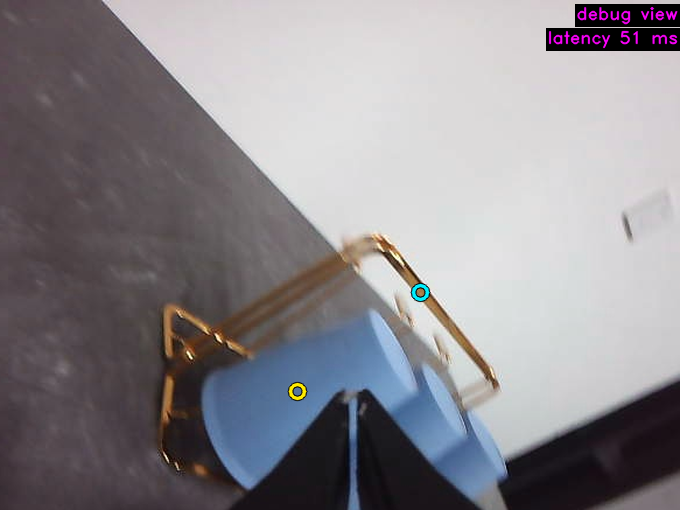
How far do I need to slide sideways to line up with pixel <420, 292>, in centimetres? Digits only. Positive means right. +4.6
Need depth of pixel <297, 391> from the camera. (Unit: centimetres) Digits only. 29.8
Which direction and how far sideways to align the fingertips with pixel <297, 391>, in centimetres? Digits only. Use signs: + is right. -3.2
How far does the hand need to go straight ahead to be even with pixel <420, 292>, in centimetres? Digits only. 24.0
